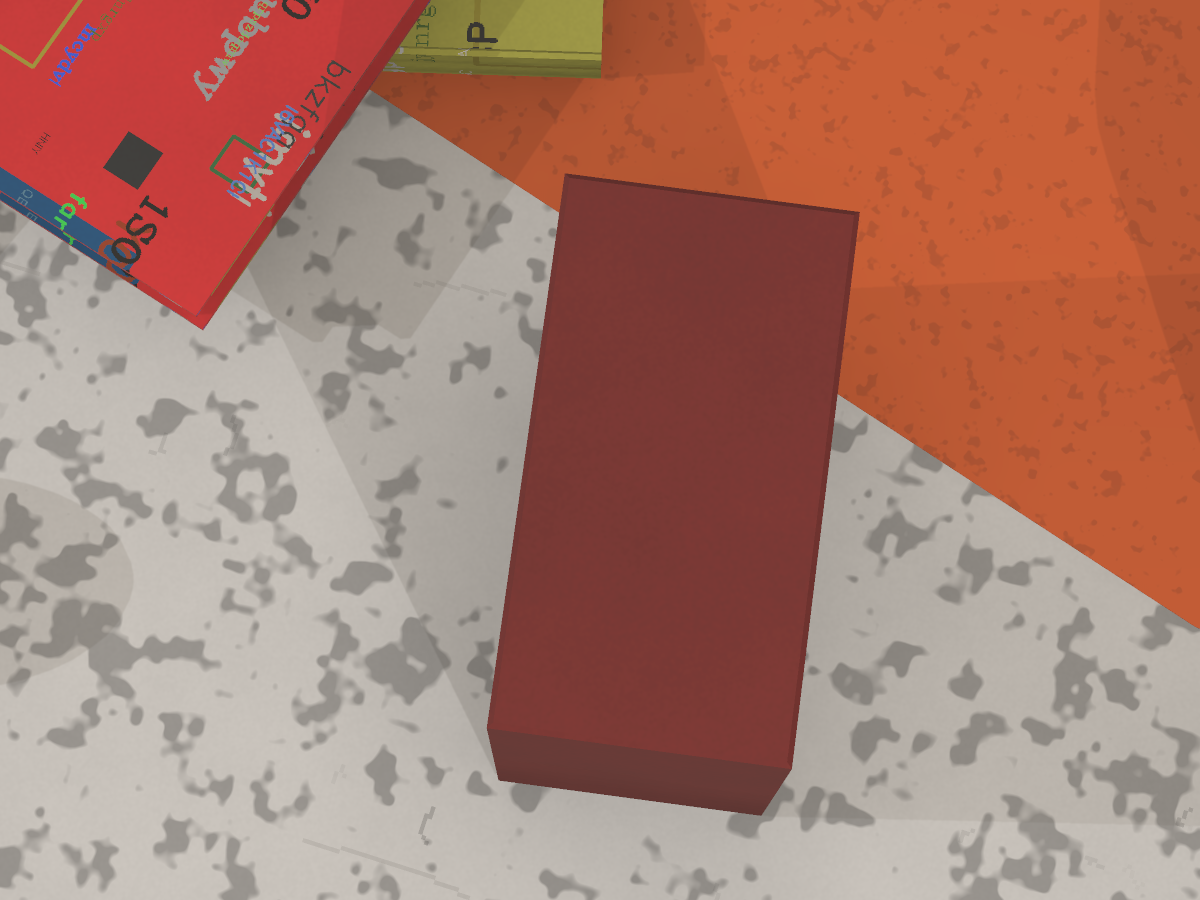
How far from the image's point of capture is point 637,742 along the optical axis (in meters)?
0.44

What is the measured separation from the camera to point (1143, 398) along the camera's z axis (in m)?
0.52

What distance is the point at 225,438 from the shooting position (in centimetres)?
52.2

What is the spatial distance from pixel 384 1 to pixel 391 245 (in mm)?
40

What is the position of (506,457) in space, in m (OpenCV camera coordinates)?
(-0.015, 0.001, 0.522)

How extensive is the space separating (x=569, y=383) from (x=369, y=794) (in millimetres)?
94

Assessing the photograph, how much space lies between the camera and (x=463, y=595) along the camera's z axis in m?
0.52

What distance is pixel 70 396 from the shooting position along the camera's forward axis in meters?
0.52

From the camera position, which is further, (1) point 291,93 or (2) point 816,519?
(1) point 291,93

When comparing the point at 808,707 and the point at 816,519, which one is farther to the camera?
the point at 808,707

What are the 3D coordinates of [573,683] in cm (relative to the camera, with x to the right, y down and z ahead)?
(-0.4, 3.1, 44.0)

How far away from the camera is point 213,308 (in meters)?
0.51

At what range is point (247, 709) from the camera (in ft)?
1.68

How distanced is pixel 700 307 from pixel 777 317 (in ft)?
0.04

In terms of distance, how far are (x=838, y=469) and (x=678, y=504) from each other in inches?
3.21

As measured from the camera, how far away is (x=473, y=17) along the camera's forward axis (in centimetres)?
52.5
